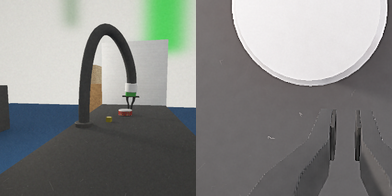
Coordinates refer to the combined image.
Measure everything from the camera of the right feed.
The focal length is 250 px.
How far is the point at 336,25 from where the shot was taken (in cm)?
12.7

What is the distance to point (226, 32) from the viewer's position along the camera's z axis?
18.1 centimetres

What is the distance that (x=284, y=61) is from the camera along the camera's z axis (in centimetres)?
14.0

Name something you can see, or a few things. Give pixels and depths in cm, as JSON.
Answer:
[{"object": "can", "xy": [309, 5], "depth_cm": 12.7}]

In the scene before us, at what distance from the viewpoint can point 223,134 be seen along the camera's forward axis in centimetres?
20.4

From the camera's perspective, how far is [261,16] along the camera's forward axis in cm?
13.6

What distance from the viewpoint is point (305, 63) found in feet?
0.45
